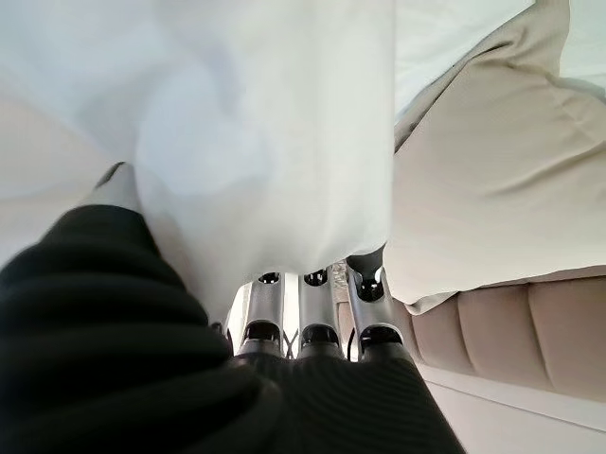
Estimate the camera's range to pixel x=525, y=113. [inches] 14.7 inches or so.
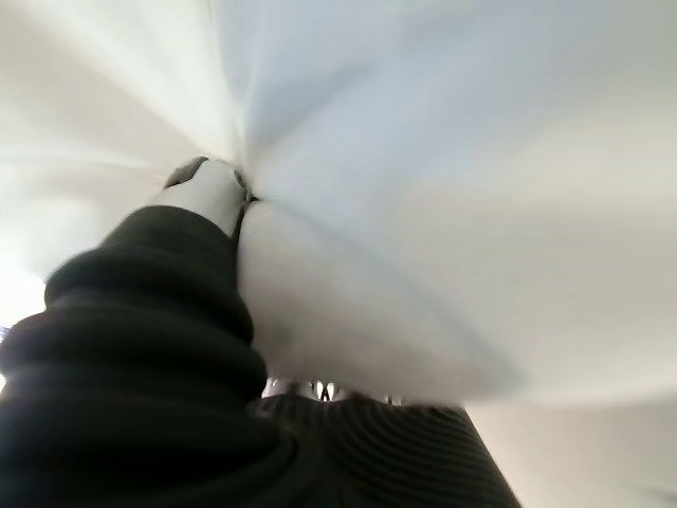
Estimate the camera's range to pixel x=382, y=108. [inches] 4.5 inches or so.
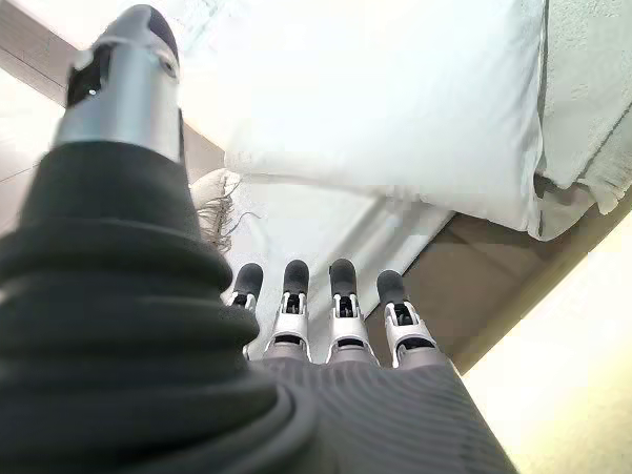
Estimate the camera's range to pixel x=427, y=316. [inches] 24.4 inches or so.
